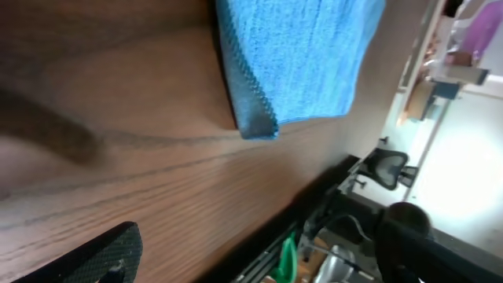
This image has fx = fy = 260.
Q1. What is the two-direction offset between the gripper axis and the blue cloth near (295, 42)? (in cm) Reply in plain English.
A1. It needs 3.4cm to the right and 5.5cm up.

Q2. What's the distance from my viewpoint to the blue cloth? (in cm) Reply in plain English.
A2. That's 20.1cm.

